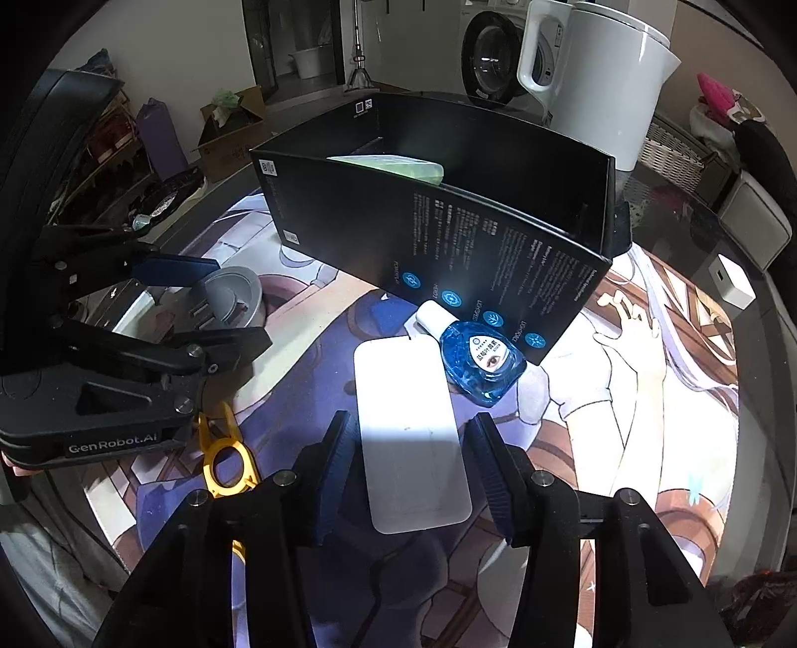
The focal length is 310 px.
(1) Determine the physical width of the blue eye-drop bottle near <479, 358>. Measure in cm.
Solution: Just about 2.7cm.
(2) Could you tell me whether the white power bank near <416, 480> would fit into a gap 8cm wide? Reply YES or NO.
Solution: YES.
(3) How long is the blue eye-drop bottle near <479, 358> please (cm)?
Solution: Estimated 5.4cm.
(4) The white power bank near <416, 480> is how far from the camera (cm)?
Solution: Around 11.0cm.
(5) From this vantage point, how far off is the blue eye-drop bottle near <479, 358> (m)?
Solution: It's about 0.124m away.
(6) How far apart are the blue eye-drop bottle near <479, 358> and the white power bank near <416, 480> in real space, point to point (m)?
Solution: They're about 0.055m apart.
